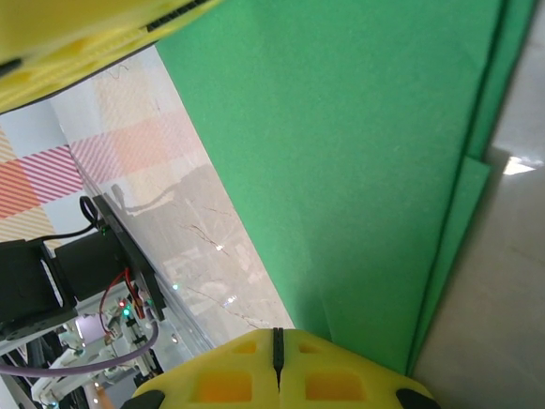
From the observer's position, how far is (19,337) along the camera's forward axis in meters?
0.33

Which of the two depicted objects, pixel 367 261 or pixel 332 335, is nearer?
pixel 367 261

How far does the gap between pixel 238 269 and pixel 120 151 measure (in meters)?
0.14

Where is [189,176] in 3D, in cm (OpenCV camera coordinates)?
(-3.0, -1.0, 13.2)

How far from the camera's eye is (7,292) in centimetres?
31.9

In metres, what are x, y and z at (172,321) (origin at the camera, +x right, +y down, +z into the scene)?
(-0.093, 0.108, 0.338)

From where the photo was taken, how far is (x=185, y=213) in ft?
0.51

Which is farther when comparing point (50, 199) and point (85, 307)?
point (50, 199)

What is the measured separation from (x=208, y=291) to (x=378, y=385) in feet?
0.40

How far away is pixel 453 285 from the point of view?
2.03 inches

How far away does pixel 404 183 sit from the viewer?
0.05 metres

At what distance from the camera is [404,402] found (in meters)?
0.06

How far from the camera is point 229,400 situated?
72 millimetres

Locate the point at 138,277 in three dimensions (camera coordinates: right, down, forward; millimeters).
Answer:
(-129, 70, 352)

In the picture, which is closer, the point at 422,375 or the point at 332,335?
the point at 422,375

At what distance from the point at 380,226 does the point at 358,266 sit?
1.2cm

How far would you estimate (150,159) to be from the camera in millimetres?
170

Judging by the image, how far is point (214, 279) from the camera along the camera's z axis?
0.520 ft

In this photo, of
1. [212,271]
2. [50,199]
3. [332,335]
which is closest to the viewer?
[332,335]

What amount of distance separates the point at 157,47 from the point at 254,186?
5.2 cm

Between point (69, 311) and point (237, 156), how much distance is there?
33.8 centimetres

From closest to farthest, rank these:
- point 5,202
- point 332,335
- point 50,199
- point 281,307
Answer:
point 332,335 < point 281,307 < point 5,202 < point 50,199
